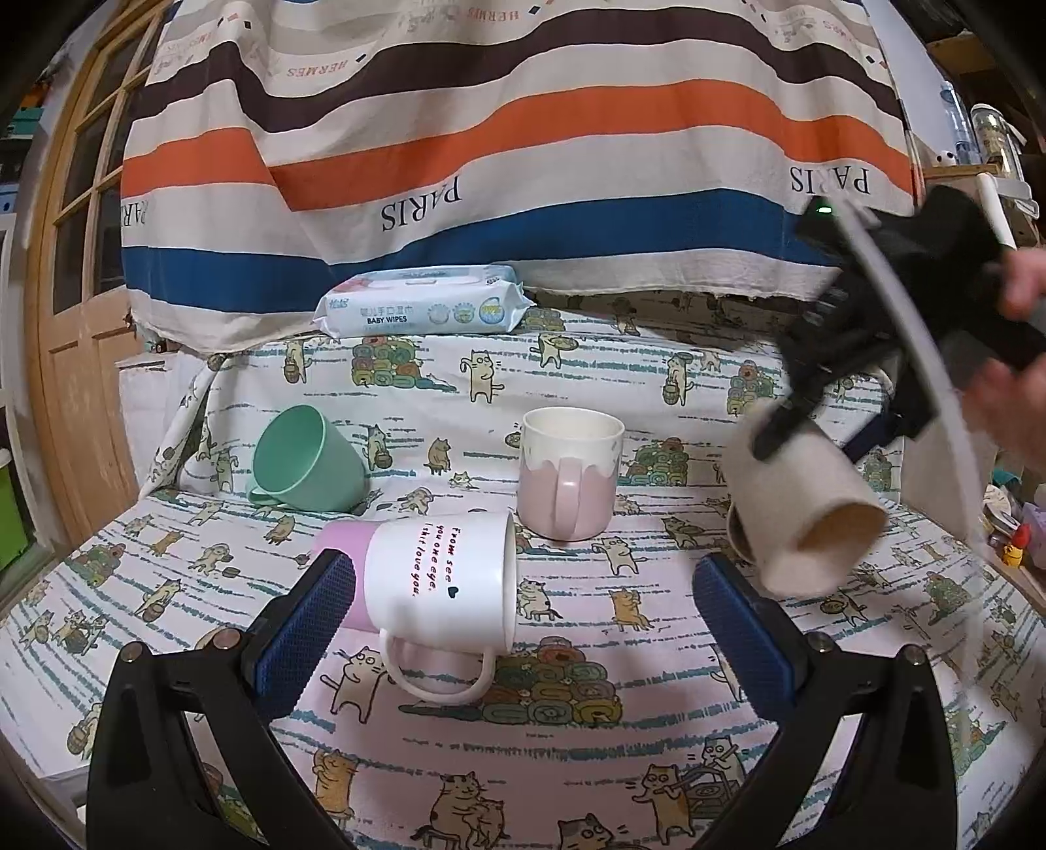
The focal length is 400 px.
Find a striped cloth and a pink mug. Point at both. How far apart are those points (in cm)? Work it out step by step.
Striped cloth: pixel (597, 146), depth ≈ 34.2 cm
Pink mug: pixel (568, 446), depth ≈ 28.7 cm
Gap in the image plane ≈ 32.1 cm
Depth gap = 34.2 - 28.7 = 5.5 cm
Distance = √(gap in the image plane² + depth gap²) = √(32.1² + 5.5²) = 32.6 cm
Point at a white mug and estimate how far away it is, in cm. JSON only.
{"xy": [433, 579], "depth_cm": 17.6}
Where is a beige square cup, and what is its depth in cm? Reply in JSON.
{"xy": [811, 518], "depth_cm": 15.3}
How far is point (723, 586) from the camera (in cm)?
8.8
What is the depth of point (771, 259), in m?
0.339
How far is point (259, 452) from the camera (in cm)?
32.8
